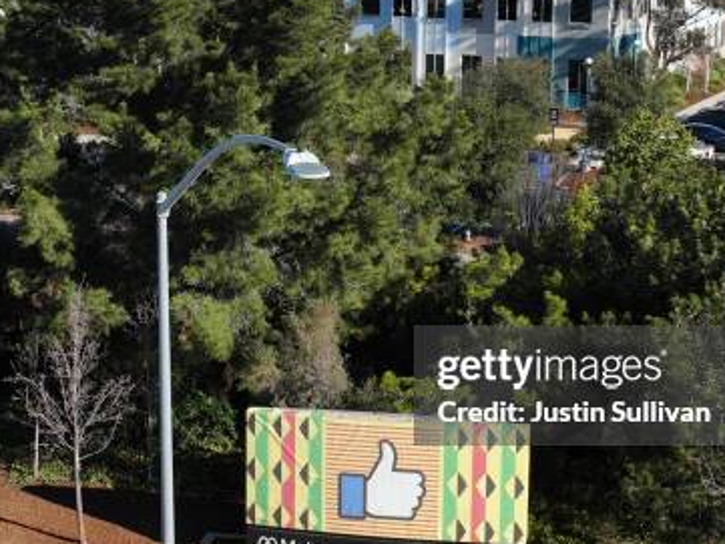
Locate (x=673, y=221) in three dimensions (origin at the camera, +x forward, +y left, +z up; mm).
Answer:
(20726, -4495, 728)

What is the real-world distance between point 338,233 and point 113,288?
13.0 ft

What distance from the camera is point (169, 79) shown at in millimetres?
24630

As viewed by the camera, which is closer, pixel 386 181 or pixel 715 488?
pixel 715 488

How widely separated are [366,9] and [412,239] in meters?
36.9

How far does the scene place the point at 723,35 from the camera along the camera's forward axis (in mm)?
74802

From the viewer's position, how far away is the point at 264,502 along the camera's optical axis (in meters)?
19.8

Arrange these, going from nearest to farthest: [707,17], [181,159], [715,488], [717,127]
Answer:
1. [715,488]
2. [181,159]
3. [717,127]
4. [707,17]

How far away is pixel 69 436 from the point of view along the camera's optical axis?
23.6 meters

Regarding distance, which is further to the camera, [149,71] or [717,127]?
[717,127]

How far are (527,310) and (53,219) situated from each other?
7.81 m

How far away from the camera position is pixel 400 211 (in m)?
26.3

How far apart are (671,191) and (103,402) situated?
379 inches

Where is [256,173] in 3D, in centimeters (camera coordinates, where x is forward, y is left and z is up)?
(2253, 169, 157)

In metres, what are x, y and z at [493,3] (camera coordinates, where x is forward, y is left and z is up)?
(59.34, -5.44, 11.24)

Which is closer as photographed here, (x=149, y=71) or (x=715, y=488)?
(x=715, y=488)

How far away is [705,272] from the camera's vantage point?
65.8 feet

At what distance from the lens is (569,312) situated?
21966 mm

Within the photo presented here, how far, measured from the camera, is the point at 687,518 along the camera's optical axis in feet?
65.7

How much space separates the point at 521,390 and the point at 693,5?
4754 cm

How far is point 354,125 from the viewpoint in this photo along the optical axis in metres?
25.1

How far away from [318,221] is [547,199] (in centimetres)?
1041

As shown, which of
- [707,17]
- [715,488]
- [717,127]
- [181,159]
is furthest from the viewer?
[707,17]
